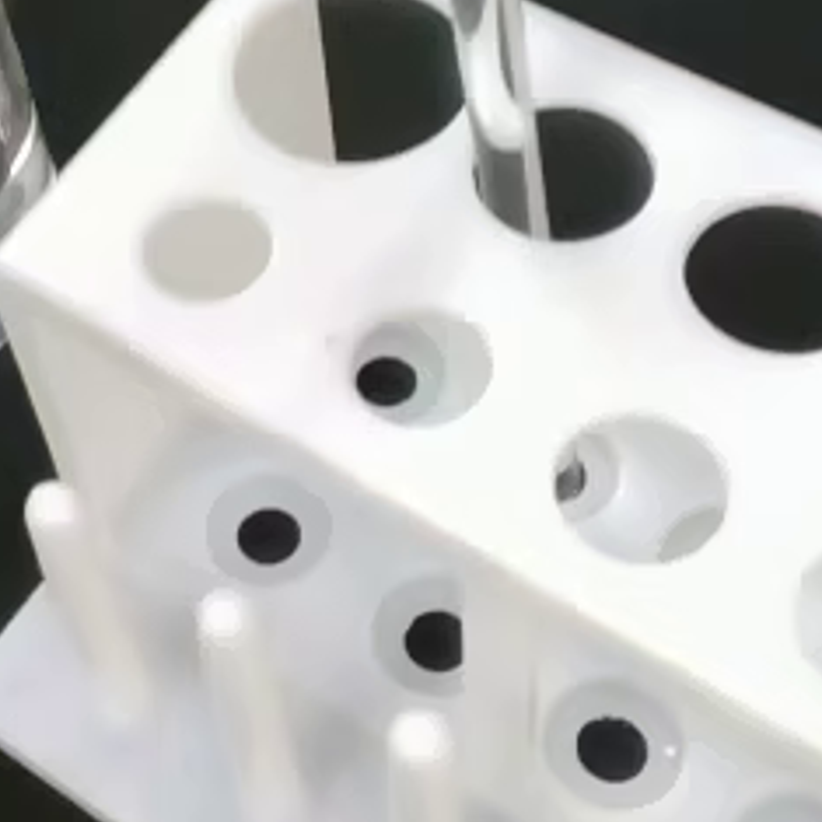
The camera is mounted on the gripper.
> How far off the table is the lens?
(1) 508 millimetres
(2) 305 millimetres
2
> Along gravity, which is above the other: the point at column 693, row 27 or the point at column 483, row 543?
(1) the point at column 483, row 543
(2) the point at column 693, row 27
1
